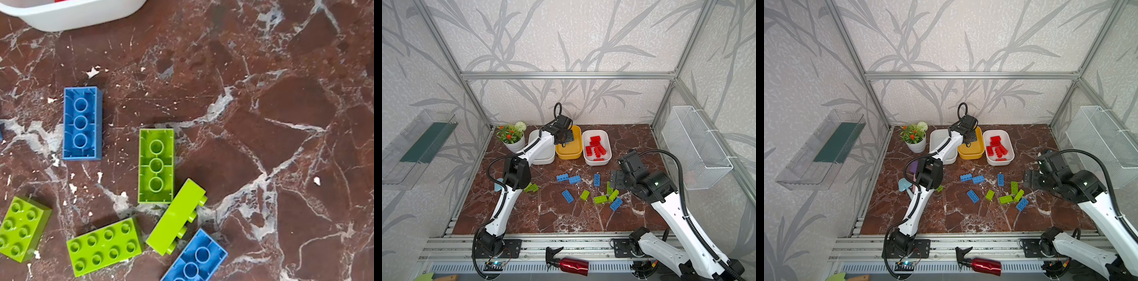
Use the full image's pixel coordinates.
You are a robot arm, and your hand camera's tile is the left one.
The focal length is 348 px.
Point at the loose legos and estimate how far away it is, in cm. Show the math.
Pixel: (83, 122)
Edge pixels: (82, 87), (82, 160)
Span in the image = 160 − 87 = 73 px
Actual span ≈ 6.7 cm
Distance from the camera = focal length × actual span / span in the image = 348 × 6.7 / 73 = 31.9 cm
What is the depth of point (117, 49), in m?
0.358
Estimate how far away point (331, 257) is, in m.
0.319
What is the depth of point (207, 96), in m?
0.346
